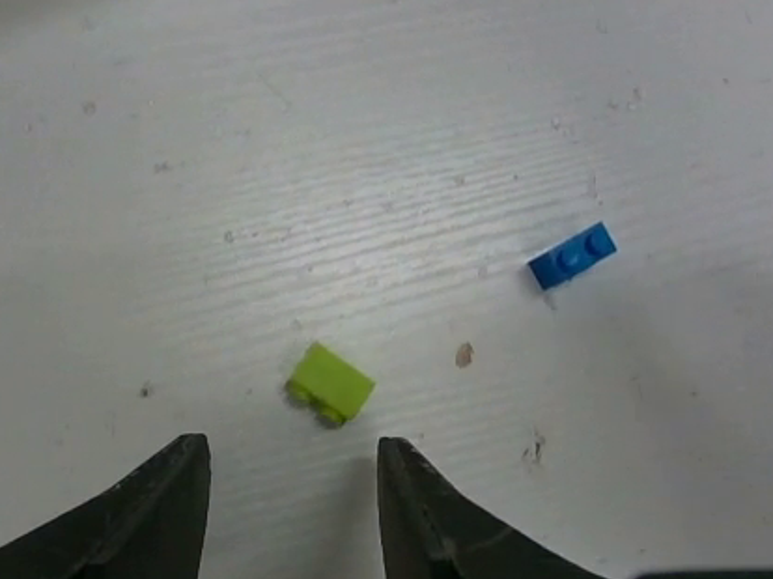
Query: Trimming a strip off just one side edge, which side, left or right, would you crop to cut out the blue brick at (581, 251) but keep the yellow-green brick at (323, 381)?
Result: right
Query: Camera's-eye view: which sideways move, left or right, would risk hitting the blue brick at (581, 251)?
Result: right
